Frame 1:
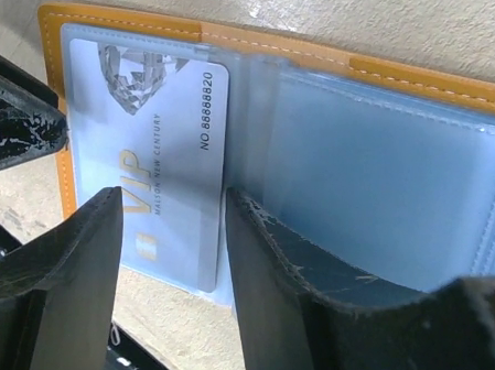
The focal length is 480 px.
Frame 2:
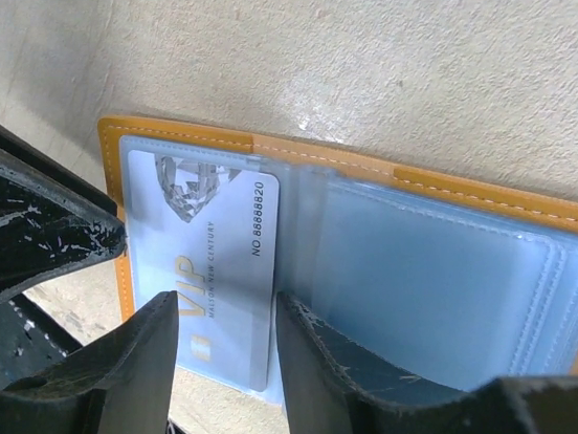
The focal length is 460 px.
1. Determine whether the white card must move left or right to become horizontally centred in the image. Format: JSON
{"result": "right"}
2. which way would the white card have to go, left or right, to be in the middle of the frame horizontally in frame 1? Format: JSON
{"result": "right"}
